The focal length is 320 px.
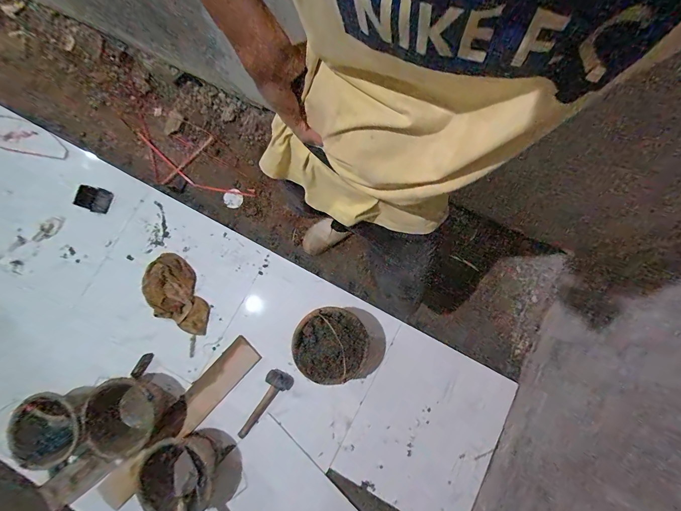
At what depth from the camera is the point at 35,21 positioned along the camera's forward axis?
1.30m

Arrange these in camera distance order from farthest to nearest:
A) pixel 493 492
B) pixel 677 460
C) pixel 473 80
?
pixel 493 492 → pixel 677 460 → pixel 473 80

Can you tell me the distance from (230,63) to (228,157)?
14.47 inches

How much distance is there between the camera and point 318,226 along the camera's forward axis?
4.352 feet

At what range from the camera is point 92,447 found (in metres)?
1.10

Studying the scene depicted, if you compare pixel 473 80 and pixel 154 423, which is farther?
pixel 154 423

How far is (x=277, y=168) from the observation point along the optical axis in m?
0.55

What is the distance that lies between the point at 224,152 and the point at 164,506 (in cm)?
131.5

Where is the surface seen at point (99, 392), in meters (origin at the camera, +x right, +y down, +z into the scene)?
(-0.852, 0.483, 1.141)

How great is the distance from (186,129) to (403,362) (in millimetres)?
1300

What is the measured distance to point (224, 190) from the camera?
137.3 cm

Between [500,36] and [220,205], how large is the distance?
1.28 metres

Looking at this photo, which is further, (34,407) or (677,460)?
(34,407)

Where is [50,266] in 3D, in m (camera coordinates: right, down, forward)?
(-1.156, 0.043, 1.287)

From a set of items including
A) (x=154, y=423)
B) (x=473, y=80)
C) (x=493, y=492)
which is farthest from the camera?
(x=154, y=423)

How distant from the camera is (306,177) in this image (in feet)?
1.78

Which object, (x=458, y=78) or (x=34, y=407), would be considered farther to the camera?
(x=34, y=407)

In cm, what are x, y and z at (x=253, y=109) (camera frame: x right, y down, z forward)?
(-36.0, -60.1, 133.6)

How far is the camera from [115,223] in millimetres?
1288

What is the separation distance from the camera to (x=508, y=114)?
30.1 centimetres

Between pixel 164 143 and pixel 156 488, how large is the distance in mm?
1280

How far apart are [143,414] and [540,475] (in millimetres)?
1293

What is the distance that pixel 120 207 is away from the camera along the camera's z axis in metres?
1.29
